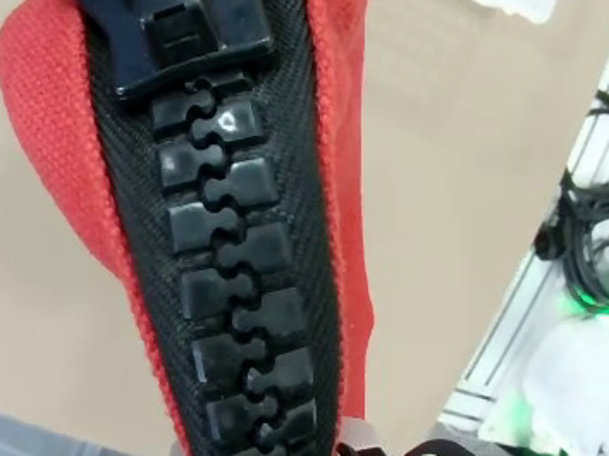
Depth to pixel <394, 178>, please.
[A] 17.5 in [B] 11.9 in [C] 8.1 in [D] 5.5 in
[A]
If I'm looking through this camera, how far away is pixel <74, 40>?
[A] 3.2 in [B] 1.5 in
[A]
the depth at pixel <542, 289>?
[A] 25.9 in [B] 17.9 in
[A]
